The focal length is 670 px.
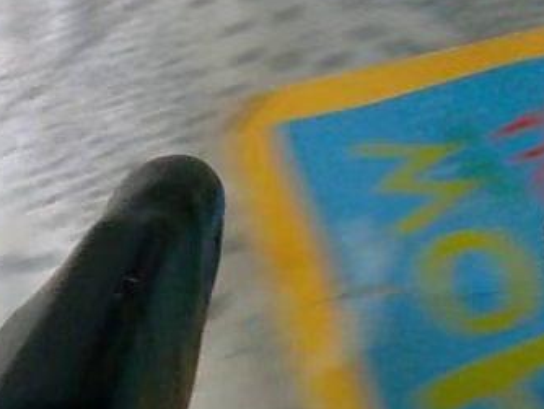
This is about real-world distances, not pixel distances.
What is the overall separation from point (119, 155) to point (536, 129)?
0.409 ft

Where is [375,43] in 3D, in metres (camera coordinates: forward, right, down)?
(0.213, 0.034, -0.053)

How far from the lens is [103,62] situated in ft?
0.72

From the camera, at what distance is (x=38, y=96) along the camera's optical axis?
21.6cm

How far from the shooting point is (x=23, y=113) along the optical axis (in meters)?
0.21

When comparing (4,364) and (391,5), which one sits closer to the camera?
(4,364)

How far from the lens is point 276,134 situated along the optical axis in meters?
0.20

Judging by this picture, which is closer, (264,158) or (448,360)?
(448,360)

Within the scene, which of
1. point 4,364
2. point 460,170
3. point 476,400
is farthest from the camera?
point 460,170

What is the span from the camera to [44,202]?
196 mm

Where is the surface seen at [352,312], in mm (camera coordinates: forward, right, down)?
(168, 21, 27)

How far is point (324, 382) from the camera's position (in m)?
0.16

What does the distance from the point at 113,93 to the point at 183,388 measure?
0.15 meters

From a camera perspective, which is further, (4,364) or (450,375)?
(450,375)

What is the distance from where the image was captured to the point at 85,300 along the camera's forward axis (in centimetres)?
6.7

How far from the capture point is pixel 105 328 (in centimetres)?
6.3

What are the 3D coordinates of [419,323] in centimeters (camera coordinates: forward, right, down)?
(16.5, 3.7, 3.0)

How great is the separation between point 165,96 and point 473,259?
0.11 meters

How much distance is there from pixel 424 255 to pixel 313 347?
0.125 ft

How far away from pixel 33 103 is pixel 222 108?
0.06 metres

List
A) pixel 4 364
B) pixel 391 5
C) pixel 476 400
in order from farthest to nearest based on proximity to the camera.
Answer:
pixel 391 5 > pixel 476 400 > pixel 4 364

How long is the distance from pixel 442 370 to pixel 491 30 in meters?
0.12

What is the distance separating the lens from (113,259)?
7.2 centimetres
